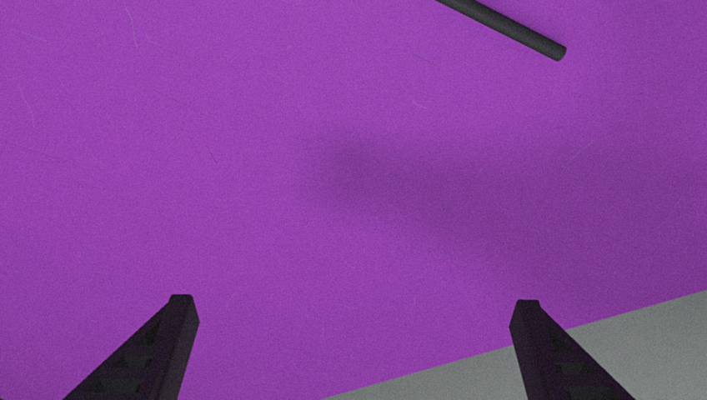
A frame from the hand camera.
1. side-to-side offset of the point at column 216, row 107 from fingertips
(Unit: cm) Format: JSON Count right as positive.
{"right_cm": -6.5}
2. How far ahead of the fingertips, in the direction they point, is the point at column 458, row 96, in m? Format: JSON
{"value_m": 0.124}
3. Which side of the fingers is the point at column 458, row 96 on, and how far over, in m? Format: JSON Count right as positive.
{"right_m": 0.045}
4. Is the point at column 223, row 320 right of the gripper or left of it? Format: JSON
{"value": "left"}
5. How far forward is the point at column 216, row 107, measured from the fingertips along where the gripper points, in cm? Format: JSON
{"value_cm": 12.8}
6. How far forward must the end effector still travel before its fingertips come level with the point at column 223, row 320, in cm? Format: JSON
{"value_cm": 14.3}
